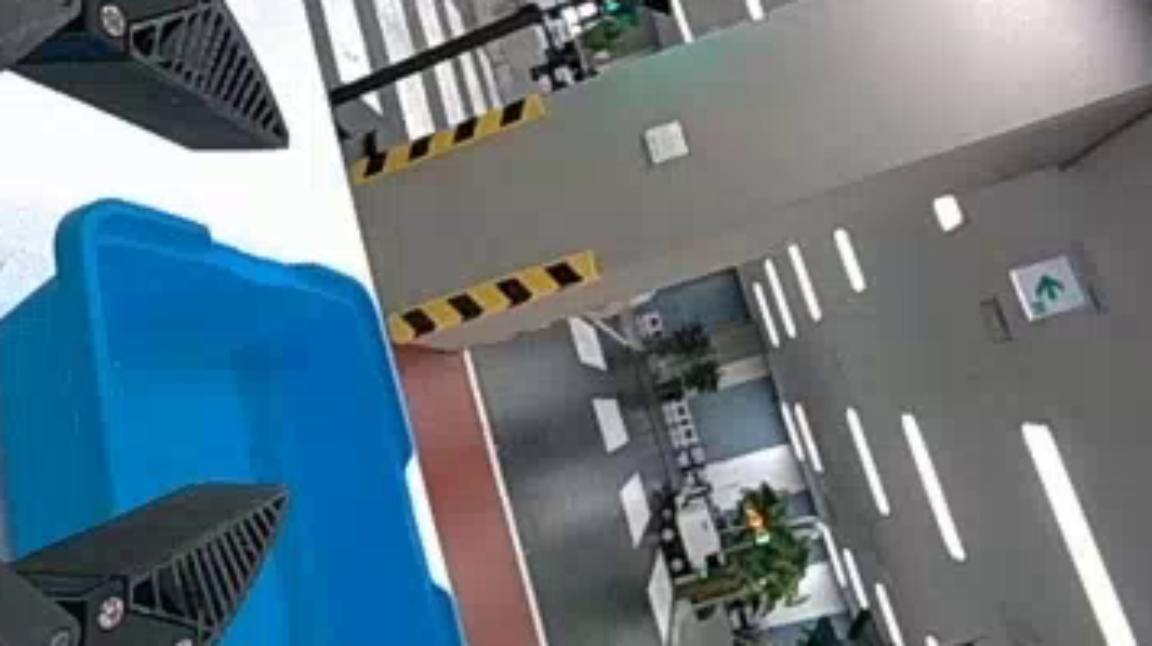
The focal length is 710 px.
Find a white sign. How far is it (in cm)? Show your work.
Pixel: (1049, 290)
Endpoints: (1020, 297), (1079, 280)
Size in pixels = √((1079 − 1020)² + (297 − 280)²) = 61 px
True size ≈ 24.2 cm
Distance = focal length × true size ÷ size in pixels = 710 × 24.2 ÷ 61 = 281.7 cm
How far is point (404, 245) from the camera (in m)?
2.637
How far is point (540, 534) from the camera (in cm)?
377.4
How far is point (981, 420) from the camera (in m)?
4.612
